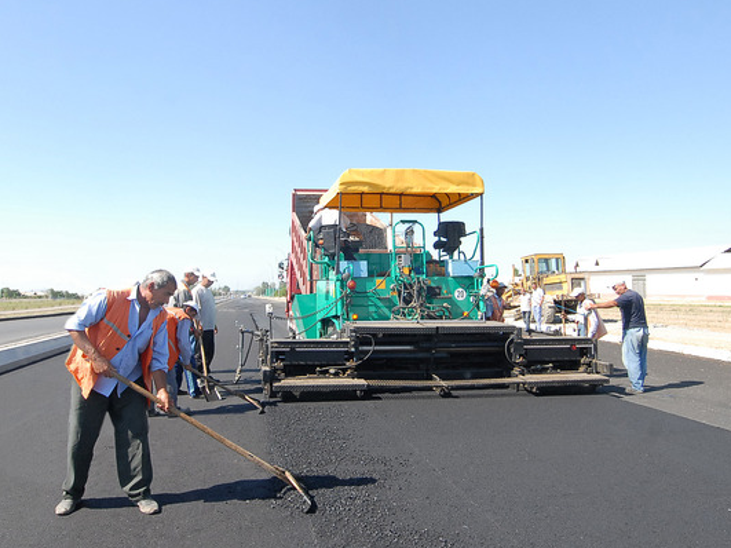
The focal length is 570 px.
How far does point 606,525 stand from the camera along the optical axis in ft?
10.9

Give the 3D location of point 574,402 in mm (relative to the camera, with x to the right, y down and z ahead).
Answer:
(2604, 1603, 6916)

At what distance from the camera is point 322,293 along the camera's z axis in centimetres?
880

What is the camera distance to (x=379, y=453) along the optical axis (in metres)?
4.86

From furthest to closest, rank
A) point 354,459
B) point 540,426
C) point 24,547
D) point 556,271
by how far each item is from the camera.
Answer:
point 556,271 → point 540,426 → point 354,459 → point 24,547

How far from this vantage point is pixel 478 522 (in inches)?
134

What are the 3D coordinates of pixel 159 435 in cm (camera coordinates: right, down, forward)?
(-204, 160, 572)

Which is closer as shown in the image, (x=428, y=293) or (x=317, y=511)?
(x=317, y=511)

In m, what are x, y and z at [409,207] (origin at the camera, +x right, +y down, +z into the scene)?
(0.73, -1.09, 9.24)

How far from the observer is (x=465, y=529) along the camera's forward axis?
131 inches

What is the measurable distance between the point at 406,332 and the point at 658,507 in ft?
12.5

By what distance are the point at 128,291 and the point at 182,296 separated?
400 centimetres

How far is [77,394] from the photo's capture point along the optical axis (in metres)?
3.82

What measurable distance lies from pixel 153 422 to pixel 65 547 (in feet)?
10.6

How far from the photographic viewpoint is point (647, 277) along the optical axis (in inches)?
1985

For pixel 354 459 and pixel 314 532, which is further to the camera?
pixel 354 459

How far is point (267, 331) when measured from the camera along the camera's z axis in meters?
8.11

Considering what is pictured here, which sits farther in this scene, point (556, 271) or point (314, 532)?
point (556, 271)

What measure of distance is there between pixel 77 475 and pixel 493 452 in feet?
10.3

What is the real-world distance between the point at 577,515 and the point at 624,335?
5.16 meters

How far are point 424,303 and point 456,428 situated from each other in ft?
8.63

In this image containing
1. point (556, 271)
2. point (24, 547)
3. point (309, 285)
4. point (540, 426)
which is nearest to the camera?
point (24, 547)

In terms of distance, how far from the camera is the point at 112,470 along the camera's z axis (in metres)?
4.64
